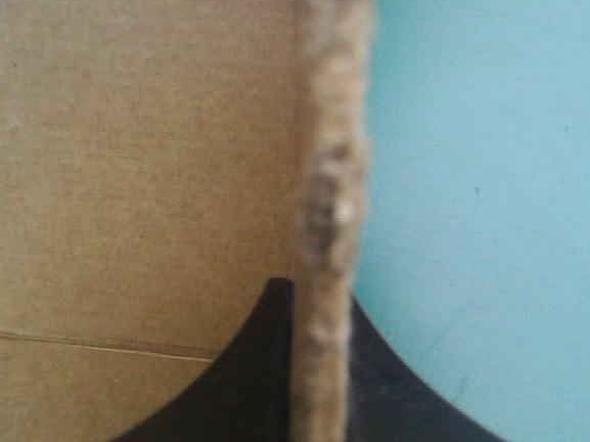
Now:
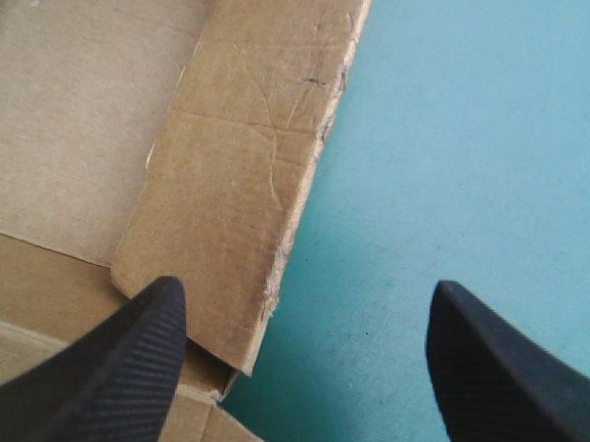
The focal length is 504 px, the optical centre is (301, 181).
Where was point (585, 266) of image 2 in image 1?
[463, 270]
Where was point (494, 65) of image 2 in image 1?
[396, 131]
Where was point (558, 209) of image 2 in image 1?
[442, 228]
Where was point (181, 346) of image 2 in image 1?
on the gripper
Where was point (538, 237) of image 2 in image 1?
[427, 250]
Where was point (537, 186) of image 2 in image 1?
[426, 213]
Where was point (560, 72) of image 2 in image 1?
[443, 133]
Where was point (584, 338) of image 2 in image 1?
[463, 325]
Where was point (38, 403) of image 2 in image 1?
on the gripper
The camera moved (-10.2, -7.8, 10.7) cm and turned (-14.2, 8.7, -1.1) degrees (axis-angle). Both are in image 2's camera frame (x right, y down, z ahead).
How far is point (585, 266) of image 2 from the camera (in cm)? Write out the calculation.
In image 1: (463, 270)
Lens distortion: small
Corrected for the turn = (463, 270) rotated by (14.2, -8.7, 1.1) degrees = (380, 145)
Disparity in x = 380 - 585 = -205 px
Pixels from centre = 380 - 301 = 79 px
Depth = (focal length × move right - pixels from centre × move ahead) / disparity = (504 × (-10.2) - 79 × 10.7) / (-205) = (-5140.8 - 845.3) / (-205) = -5986.1 / (-205) = 29.2 cm
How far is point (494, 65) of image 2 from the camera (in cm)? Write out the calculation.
In image 1: (396, 131)
Lens distortion: small
Corrected for the turn = (396, 131) rotated by (14.2, -8.7, 1.1) degrees = (323, 2)
Disparity in x = 323 - 494 = -171 px
Pixels from centre = 323 - 301 = 22 px
Depth = (focal length × move right - pixels from centre × move ahead) / disparity = (504 × (-10.2) - 22 × 10.7) / (-171) = (-5140.8 - 235.4) / (-171) = -5376.2 / (-171) = 31.4 cm
